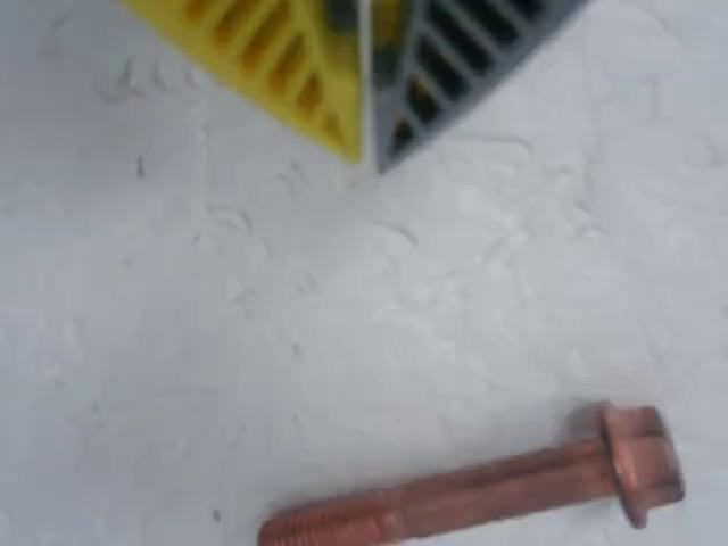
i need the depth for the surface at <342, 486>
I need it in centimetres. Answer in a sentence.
The estimated depth of the surface at <342, 486> from the camera is 14.7 centimetres.

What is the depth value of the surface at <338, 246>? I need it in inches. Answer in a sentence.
The surface at <338, 246> appears at a camera distance of 5.8 inches.

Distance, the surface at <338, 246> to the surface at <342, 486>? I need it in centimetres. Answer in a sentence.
The surface at <338, 246> and the surface at <342, 486> sit about 6.8 centimetres from each other.

